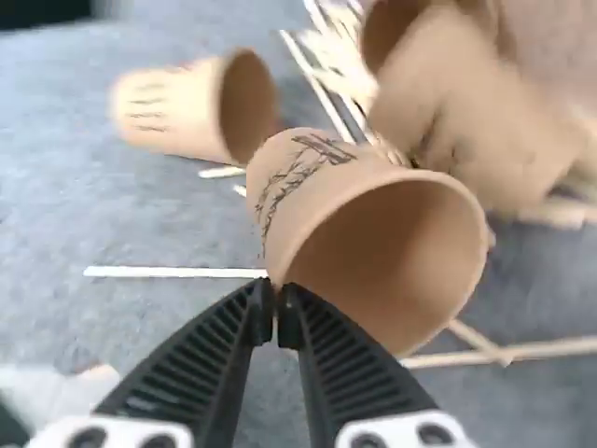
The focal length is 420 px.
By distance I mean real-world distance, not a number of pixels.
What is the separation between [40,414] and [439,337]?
26.0cm

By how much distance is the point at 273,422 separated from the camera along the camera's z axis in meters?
0.245

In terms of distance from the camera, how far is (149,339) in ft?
0.907

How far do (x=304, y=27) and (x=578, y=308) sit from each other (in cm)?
27.3

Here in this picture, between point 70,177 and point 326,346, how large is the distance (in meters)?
0.315

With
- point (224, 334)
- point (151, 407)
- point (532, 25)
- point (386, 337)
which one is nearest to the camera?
point (151, 407)

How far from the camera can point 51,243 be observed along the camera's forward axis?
322mm

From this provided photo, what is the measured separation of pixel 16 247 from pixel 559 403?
0.381 m

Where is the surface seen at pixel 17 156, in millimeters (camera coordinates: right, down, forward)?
(-252, -59, 363)

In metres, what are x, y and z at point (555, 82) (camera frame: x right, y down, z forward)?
(0.140, -0.081, 0.241)

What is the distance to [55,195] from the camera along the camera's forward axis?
0.337 metres

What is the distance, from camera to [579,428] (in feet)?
0.691

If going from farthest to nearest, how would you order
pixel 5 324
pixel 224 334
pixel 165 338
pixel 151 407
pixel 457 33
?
pixel 5 324 > pixel 165 338 > pixel 457 33 > pixel 224 334 > pixel 151 407

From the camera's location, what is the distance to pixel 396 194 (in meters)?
0.167

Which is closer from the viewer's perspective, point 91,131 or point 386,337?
point 386,337

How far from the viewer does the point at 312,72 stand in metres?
0.316

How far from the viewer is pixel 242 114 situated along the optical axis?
274 mm

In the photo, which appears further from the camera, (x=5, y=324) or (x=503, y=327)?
(x=5, y=324)

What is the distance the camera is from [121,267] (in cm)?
30.0

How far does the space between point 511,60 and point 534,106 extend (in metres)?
0.069

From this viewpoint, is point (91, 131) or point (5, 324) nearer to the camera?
point (5, 324)

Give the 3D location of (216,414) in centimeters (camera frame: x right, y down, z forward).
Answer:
(-1.8, 3.7, 8.2)

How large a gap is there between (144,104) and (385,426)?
0.832ft
